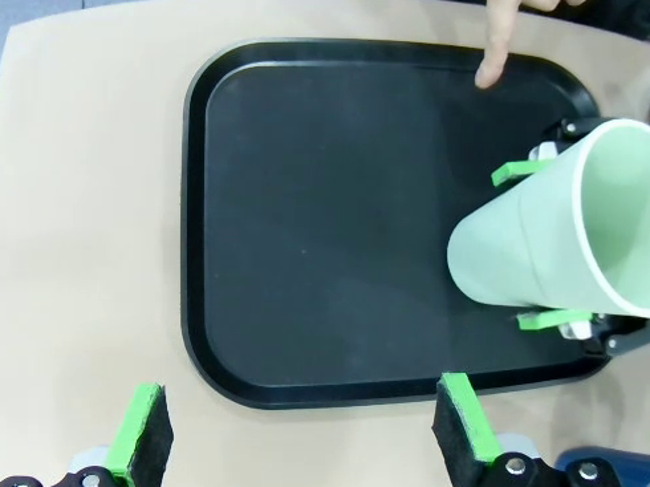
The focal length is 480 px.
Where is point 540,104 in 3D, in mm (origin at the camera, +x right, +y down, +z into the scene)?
(186, -120, 374)

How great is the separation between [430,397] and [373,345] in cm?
5.4

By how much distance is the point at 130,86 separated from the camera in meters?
0.342

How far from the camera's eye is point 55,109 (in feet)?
1.090

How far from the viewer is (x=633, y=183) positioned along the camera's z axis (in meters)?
0.214

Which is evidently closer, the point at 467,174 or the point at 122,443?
the point at 122,443

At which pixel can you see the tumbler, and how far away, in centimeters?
[571,242], 17.9 centimeters

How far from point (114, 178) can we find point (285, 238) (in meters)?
0.135

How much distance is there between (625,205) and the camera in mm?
224

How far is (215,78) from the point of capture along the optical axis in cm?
34.3

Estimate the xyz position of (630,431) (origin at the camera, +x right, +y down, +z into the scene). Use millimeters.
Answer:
(271, 162, 340)

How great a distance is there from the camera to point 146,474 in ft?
0.344

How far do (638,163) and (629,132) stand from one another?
0.025 meters

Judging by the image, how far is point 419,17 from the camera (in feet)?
1.245

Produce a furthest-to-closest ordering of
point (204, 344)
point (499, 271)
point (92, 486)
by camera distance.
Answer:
point (204, 344), point (499, 271), point (92, 486)

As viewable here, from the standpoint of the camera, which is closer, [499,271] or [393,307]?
[499,271]

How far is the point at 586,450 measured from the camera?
32.6 cm

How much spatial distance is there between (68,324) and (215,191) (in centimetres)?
14.5
